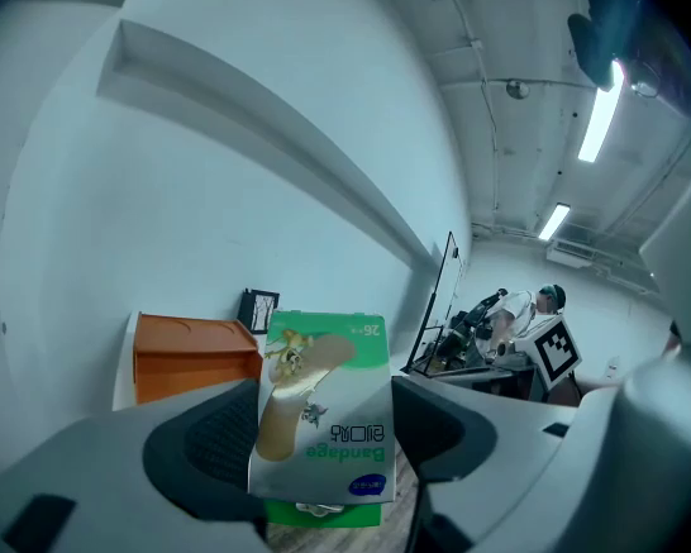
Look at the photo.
(1) The surface at 339,249 closer than the bandage box @ 327,384? Return a boolean.
Solution: false
(2) How far from the camera would you say the surface at 368,381 is? Roughly is fine.
Solution: The surface at 368,381 lies at roughly 9 centimetres from the camera.
(3) Does the surface at 456,313 or the surface at 243,263 sit farther from the camera?
Solution: From the camera's viewpoint, the farther of the surface at 456,313 and the surface at 243,263 is the surface at 456,313.
(4) From the camera, how far is the surface at 171,371? Roughly is fine.
Solution: Looking through the camera, the surface at 171,371 is about 25 centimetres away.
(5) Please report the distance between the lens and the surface at 353,361. Roughly is fine.
Solution: The camera is separated from the surface at 353,361 by 9 centimetres.
(6) What's the distance to the surface at 352,142 from the camera position? Roughly is fine.
Solution: In camera coordinates, the surface at 352,142 has a depth of 76 centimetres.
(7) What is the true 3D distance from the surface at 352,142 to the bandage box @ 327,384? Roughly is fine.
Solution: The actual distance between the surface at 352,142 and the bandage box @ 327,384 is close to 93 centimetres.
